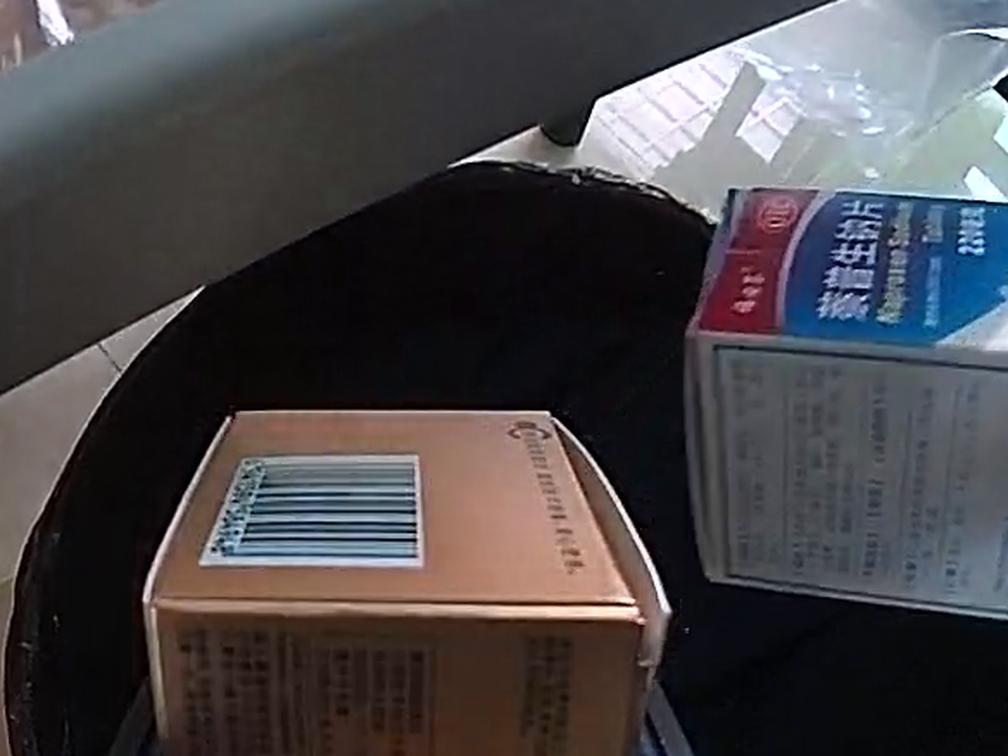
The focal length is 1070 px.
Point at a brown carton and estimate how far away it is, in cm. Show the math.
Position in the image: (401, 618)
Edges: (159, 720), (639, 720)
Size in pixels = 639 - 159 = 480 px
Actual size ≈ 4.5 cm
Depth = focal length * actual size / size in pixels = 1070 * 4.5 / 480 = 10.0 cm
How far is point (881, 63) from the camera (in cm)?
43.9
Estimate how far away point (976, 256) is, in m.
0.135
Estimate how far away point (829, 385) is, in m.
0.136
